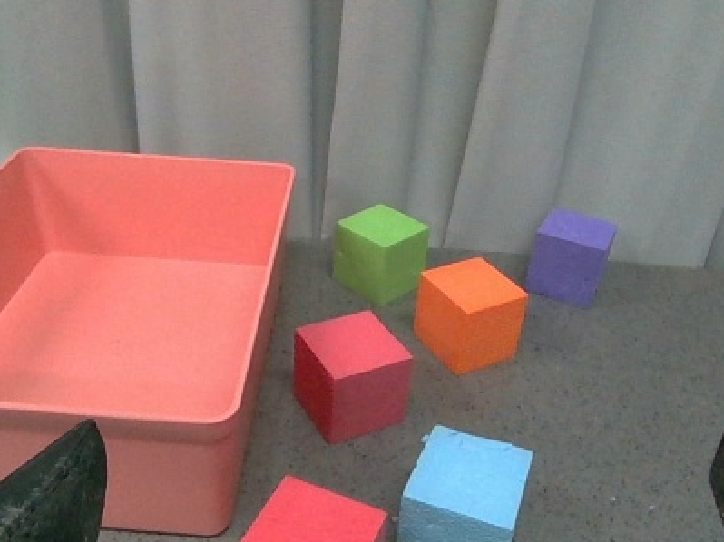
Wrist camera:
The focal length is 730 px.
The gap between the jaw tips and the red cube @ (351,365) is about 36.9 centimetres.
